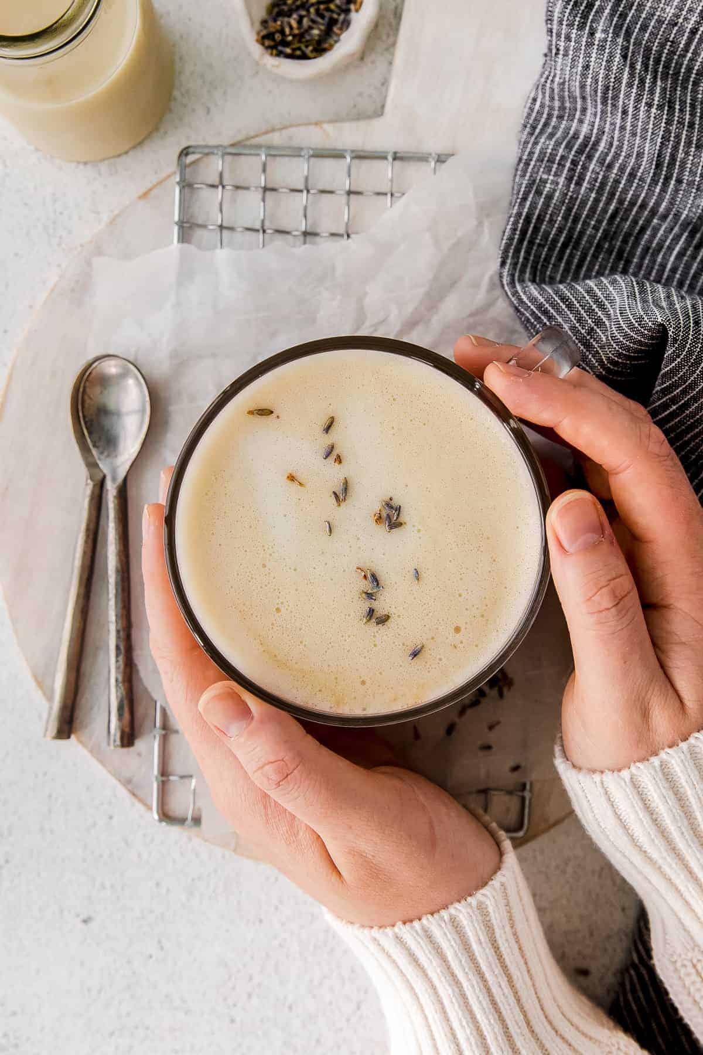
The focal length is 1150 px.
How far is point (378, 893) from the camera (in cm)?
31.6
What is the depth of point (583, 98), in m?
0.326
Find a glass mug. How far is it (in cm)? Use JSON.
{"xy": [519, 448], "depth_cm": 29.0}
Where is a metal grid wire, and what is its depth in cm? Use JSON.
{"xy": [257, 224], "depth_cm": 35.6}
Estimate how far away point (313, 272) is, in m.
0.341
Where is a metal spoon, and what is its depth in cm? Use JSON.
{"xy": [113, 457], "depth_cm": 34.7}
